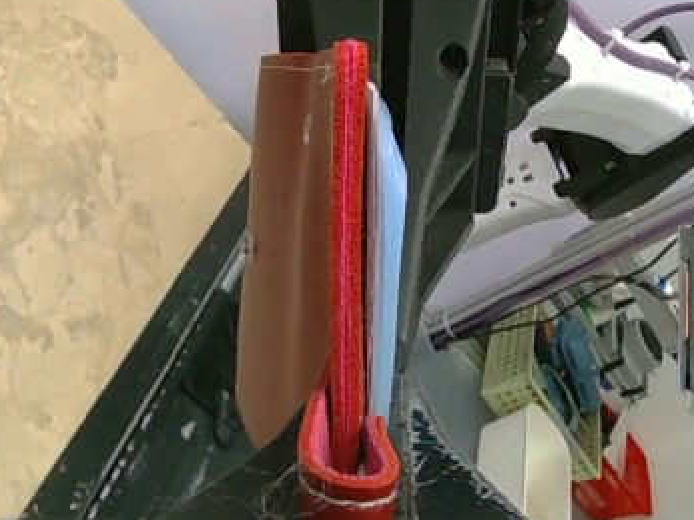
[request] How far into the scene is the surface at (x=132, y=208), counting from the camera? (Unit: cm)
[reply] approximately 72.0 centimetres
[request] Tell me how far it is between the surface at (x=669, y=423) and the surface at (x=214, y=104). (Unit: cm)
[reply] approximately 300.3 centimetres
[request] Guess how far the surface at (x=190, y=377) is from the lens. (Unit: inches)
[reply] approximately 26.6 inches
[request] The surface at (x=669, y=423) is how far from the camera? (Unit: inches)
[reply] approximately 130.8 inches
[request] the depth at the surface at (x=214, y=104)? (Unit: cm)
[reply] approximately 94.0 centimetres
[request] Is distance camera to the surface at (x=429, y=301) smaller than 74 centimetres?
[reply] nope
